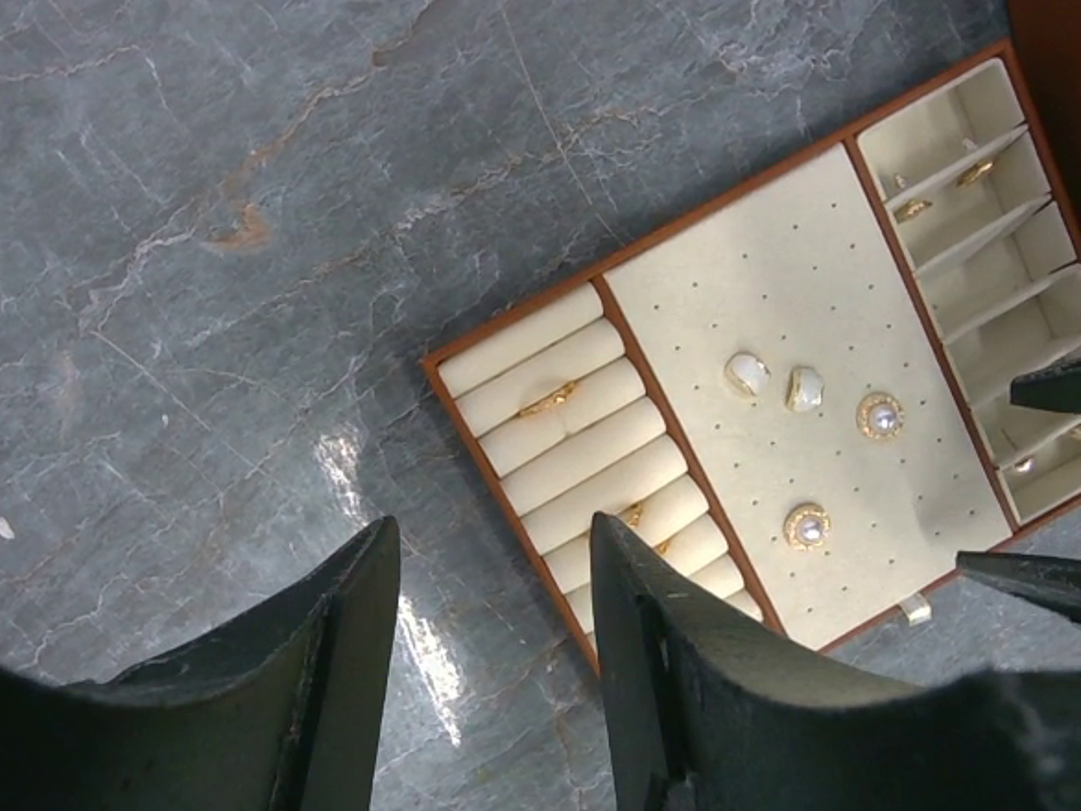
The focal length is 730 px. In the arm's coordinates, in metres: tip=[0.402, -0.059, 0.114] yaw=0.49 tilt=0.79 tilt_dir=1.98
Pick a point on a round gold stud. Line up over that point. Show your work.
Round gold stud: at (808, 524)
Where the gripper would land: (471, 472)
Gap right in the image ≈ 0.111 m
Gap up in the image ≈ -0.017 m
Image right, in the arm's axes = (cos(yaw), sin(yaw)) = (cos(0.49), sin(0.49)) = (0.882, 0.471)
Image up, in the arm's axes = (-sin(yaw), cos(yaw)) = (-0.471, 0.882)
Move = gap right × image right + gap up × image up = 0.111 × (0.882, 0.471) + (-0.017) × (-0.471, 0.882) = (0.106, 0.037) m
Goal = tip + move = (0.402, -0.059) + (0.106, 0.037) = (0.508, -0.022) m
Distance to move = √(0.106² + 0.037²) = 0.112 m
Lined up already (within 0.02 m)? 0.112 ≥ 0.02, so no
